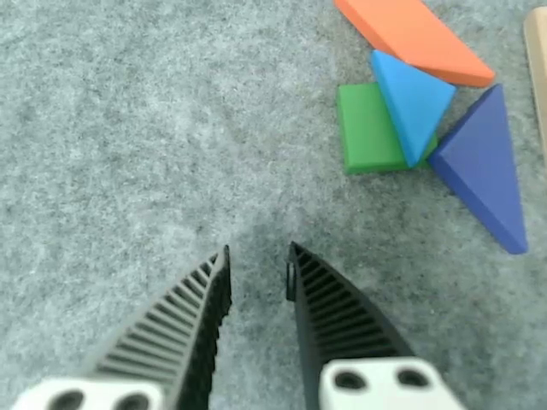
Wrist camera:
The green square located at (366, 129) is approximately 19 millimetres in width.
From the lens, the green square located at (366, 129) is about 143 millimetres away.
